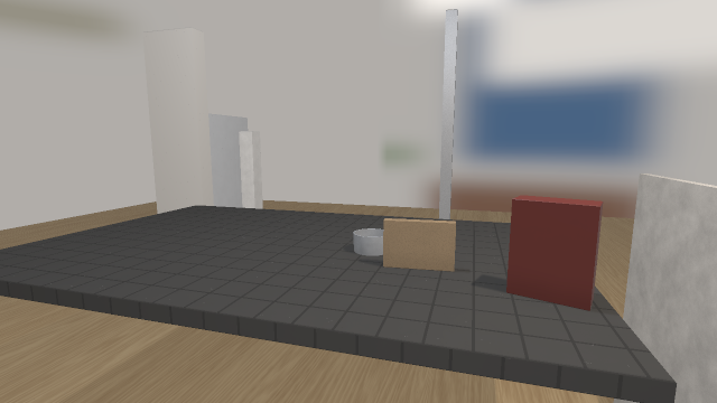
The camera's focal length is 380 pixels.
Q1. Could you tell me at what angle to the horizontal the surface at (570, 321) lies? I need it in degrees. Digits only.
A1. 0

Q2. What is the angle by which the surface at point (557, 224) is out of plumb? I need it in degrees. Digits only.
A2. 0

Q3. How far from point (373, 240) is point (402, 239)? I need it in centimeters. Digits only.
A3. 9.4

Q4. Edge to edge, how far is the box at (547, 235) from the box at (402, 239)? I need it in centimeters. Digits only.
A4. 10.3

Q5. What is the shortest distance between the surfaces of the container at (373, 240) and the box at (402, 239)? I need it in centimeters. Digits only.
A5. 5.5

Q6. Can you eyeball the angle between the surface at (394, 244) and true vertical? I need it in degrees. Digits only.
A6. 0

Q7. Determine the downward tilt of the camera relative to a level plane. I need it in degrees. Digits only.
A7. 9

